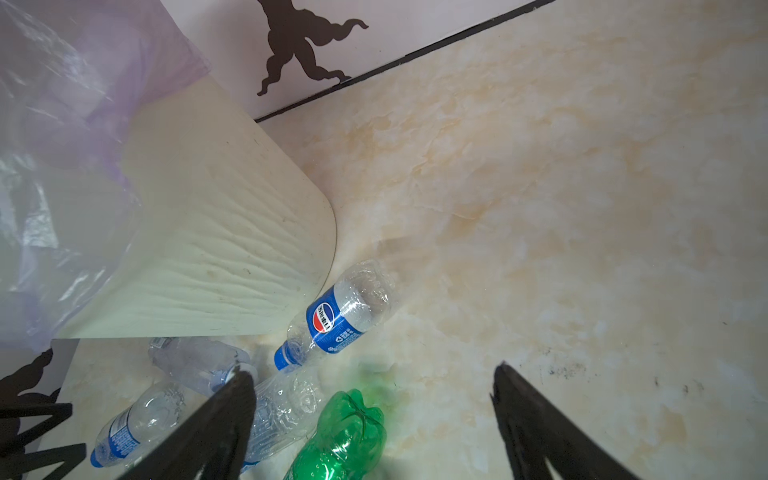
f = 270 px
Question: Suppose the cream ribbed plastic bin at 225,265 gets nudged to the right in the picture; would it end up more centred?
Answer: yes

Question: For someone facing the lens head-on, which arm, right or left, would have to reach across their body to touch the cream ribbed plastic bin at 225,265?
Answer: left

